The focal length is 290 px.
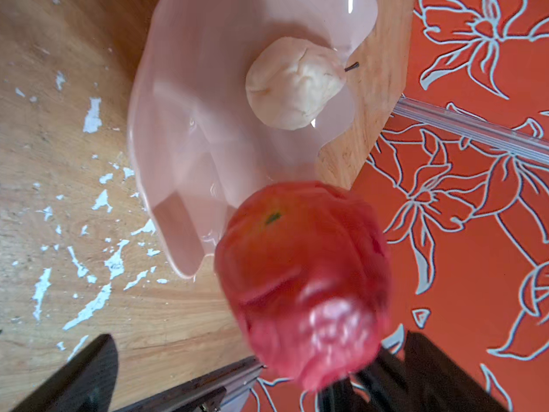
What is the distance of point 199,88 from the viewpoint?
8.15 inches

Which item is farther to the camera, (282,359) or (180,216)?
(180,216)

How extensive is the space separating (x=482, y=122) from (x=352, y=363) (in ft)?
2.700

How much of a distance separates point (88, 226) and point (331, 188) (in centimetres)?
16.4

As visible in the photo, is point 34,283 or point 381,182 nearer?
point 34,283

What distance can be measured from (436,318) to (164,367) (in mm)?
594

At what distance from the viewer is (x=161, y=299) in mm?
293

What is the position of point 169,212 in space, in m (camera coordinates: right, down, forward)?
(-0.066, 0.003, 0.181)

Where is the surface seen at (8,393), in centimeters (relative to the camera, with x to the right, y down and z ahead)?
(-17.9, 11.7, 19.8)

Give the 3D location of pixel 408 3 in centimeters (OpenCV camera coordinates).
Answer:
(23.9, -34.0, 51.1)

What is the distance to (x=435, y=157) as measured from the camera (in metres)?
0.771

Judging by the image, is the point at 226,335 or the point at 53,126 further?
the point at 226,335

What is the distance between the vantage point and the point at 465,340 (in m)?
0.667

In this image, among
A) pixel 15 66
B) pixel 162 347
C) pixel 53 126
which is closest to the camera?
pixel 15 66

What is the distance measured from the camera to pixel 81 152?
16.5cm

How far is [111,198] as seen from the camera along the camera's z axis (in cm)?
19.6

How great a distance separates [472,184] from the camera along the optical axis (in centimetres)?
73.0

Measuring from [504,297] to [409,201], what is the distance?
0.855 ft

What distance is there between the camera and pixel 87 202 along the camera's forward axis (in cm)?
18.3

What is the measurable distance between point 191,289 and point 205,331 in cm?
10.7

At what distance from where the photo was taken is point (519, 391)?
24.47 inches

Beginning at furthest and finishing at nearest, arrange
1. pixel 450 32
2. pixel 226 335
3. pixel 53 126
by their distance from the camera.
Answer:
pixel 450 32, pixel 226 335, pixel 53 126

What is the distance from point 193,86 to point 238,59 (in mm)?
49
